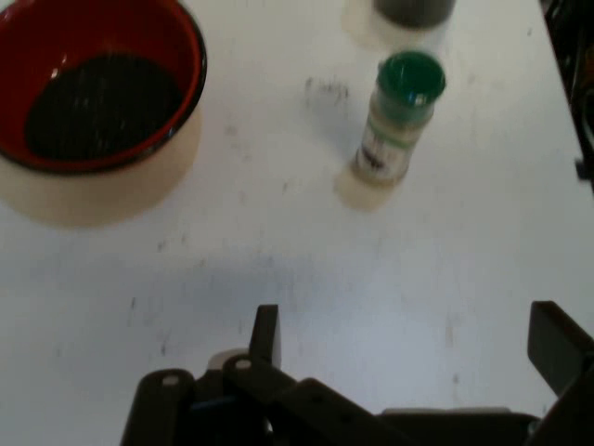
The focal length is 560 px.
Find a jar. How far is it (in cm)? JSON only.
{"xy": [411, 78], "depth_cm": 31.6}
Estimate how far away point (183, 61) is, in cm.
42.6
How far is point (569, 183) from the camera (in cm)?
40.1
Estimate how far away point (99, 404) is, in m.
0.340
